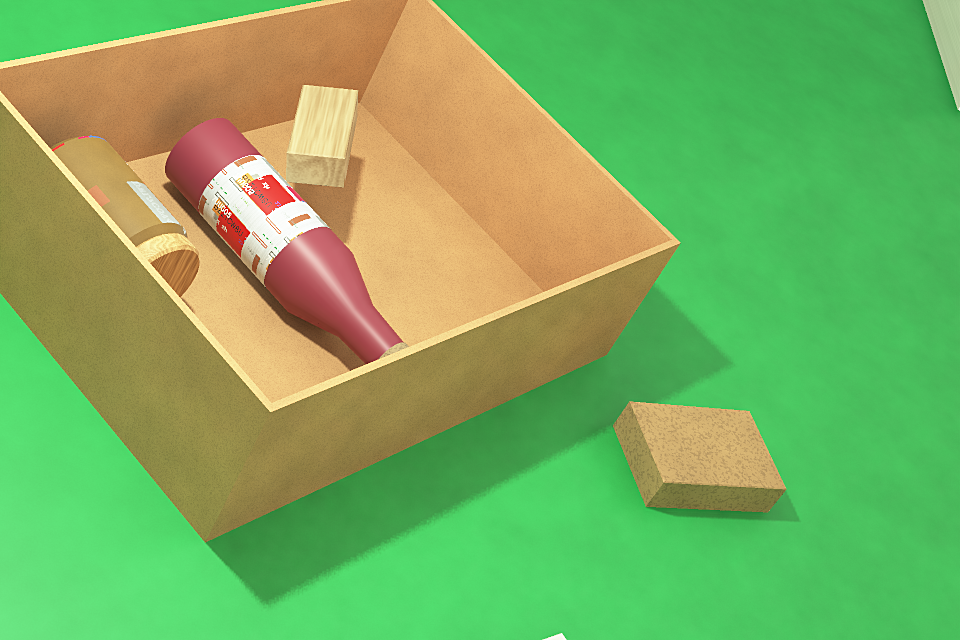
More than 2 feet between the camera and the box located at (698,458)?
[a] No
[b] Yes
b
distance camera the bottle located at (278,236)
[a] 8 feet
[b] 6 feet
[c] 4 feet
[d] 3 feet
c
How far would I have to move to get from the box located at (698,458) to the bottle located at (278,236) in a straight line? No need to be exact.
1 foot
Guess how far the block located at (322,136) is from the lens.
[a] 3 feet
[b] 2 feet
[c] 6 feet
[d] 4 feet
d
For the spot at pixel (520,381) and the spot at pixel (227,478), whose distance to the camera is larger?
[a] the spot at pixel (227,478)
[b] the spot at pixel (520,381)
b
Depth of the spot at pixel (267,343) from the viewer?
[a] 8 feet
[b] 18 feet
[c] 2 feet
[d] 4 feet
d
